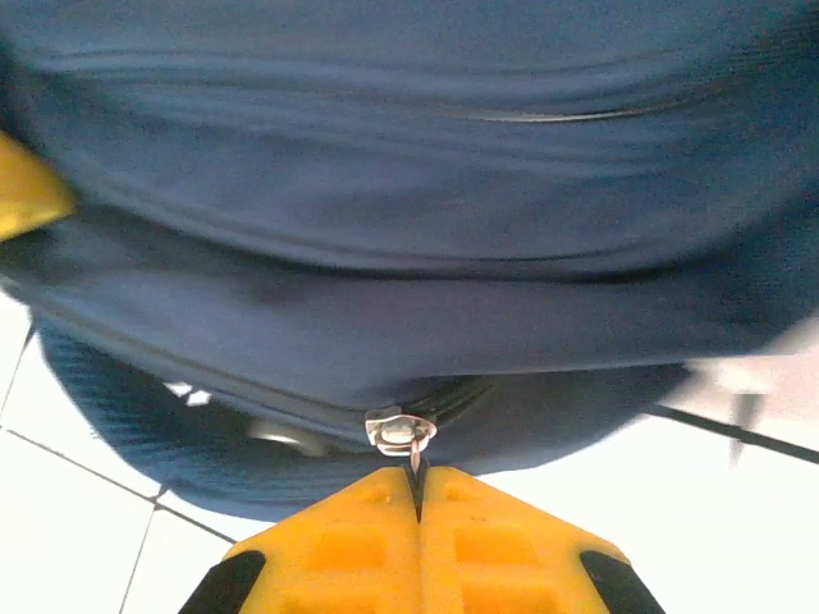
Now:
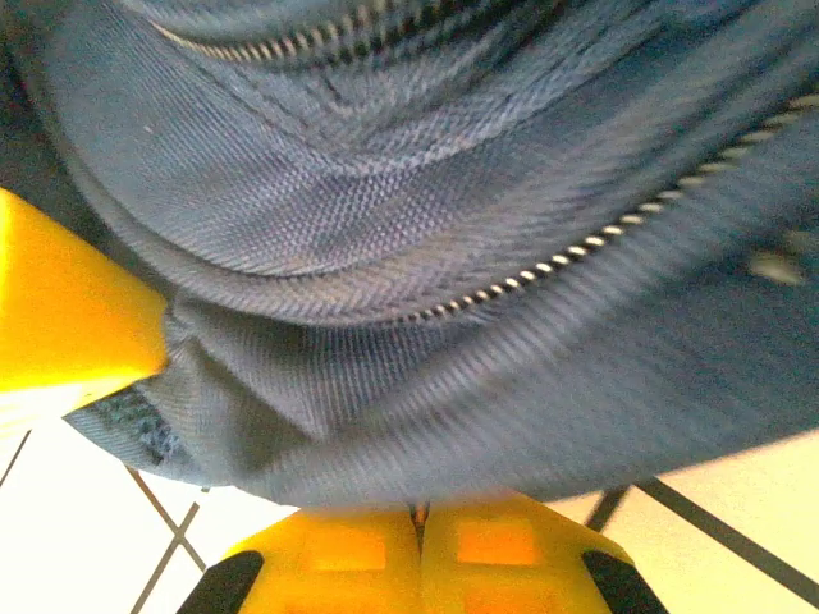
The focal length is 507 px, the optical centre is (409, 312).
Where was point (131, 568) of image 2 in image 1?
[119, 545]
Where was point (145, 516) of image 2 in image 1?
[120, 501]
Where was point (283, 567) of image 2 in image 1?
on the gripper
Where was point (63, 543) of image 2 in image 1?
[44, 555]
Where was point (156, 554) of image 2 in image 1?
[139, 524]
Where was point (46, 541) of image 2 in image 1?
[25, 562]
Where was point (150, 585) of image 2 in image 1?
[140, 548]
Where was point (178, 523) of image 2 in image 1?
[152, 494]
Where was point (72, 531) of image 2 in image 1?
[51, 543]
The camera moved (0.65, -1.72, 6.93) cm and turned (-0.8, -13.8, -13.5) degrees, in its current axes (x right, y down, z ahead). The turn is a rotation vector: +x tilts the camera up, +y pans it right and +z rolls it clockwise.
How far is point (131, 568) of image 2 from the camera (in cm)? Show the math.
Match in image 1: (119, 545)
Lens distortion: small
Without the rotation = (119, 545) rotated by (0.8, 13.8, 13.5) degrees = (225, 460)
Parallax in y = 460 - 568 = -108 px
Pixels from centre = 460 - 312 = 148 px
Depth = (focal length * move down - pixels from centre * move ahead) / parallax = (507 * (-1.72) - 148 * 6.93) / (-108) = (-872.04 - 1025.64) / (-108) = -1897.68 / (-108) = 17.6 cm
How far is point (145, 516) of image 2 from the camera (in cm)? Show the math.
Match in image 1: (120, 501)
Lens distortion: small
Without the rotation = (120, 501) rotated by (0.8, 13.8, 13.5) degrees = (235, 422)
Parallax in y = 422 - 516 = -94 px
Pixels from centre = 422 - 312 = 110 px
Depth = (focal length * move down - pixels from centre * move ahead) / parallax = (507 * (-1.72) - 110 * 6.93) / (-94) = (-872.04 - 762.3) / (-94) = -1634.34 / (-94) = 17.4 cm
